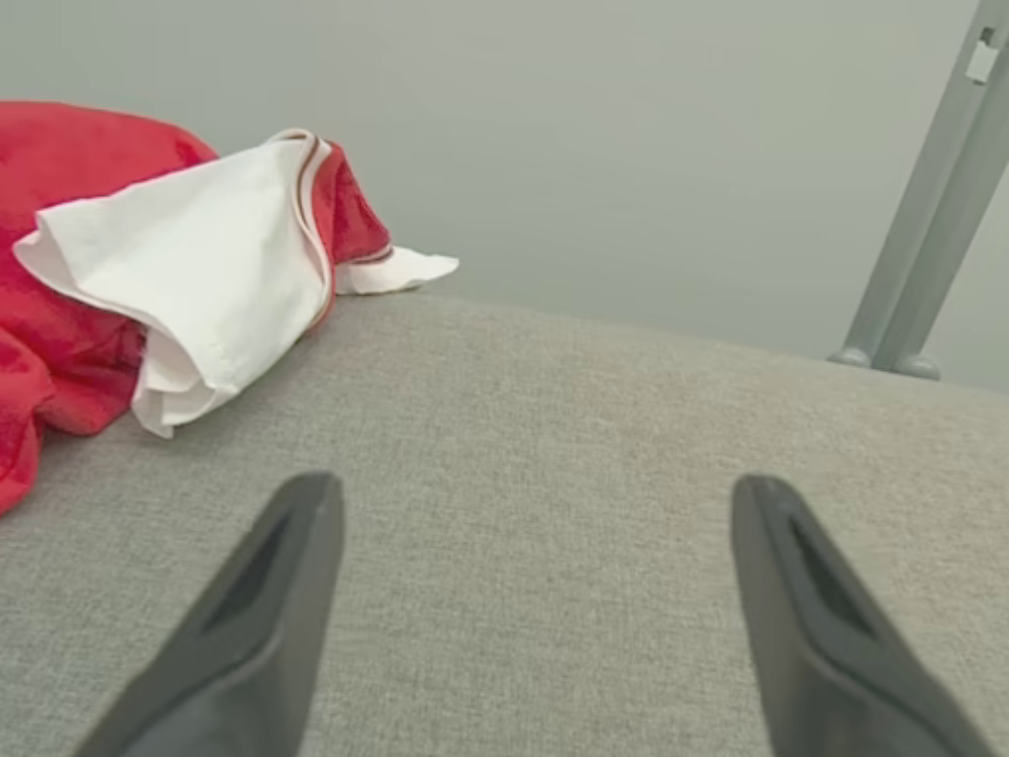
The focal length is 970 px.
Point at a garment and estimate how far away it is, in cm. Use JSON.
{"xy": [193, 253], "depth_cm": 32.8}
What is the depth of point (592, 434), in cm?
37.0
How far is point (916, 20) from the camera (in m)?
0.68
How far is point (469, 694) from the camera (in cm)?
25.5
